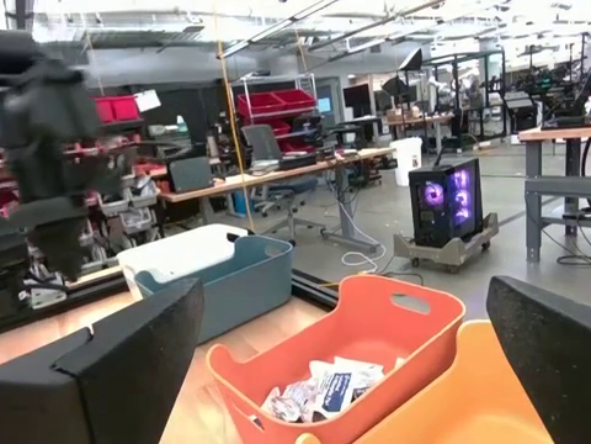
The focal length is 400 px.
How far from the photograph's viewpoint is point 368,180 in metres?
4.562

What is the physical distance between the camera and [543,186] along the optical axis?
191.3 centimetres

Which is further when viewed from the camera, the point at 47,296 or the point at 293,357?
the point at 47,296

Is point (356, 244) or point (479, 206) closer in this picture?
point (479, 206)

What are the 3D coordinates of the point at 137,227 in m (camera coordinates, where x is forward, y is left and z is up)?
(1.978, 0.778, -0.028)

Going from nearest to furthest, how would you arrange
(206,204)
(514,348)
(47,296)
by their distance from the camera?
1. (514,348)
2. (47,296)
3. (206,204)

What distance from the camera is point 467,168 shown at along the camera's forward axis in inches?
92.01

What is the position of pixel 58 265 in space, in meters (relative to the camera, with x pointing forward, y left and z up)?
(0.445, 0.263, -0.049)

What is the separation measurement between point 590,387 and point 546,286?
228.7cm

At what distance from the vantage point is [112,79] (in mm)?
4510

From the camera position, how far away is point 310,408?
331 mm

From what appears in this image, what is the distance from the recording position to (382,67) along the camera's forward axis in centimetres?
506.5

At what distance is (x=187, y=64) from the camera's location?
15.727 ft

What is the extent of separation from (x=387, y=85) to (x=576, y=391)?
5.205 metres

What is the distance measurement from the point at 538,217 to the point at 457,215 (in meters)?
0.427

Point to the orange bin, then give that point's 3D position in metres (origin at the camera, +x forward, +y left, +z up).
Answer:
(323, 389), at (0.350, -0.025, -0.148)

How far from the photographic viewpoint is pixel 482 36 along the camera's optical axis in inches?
188.82

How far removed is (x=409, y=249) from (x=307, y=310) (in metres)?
2.054
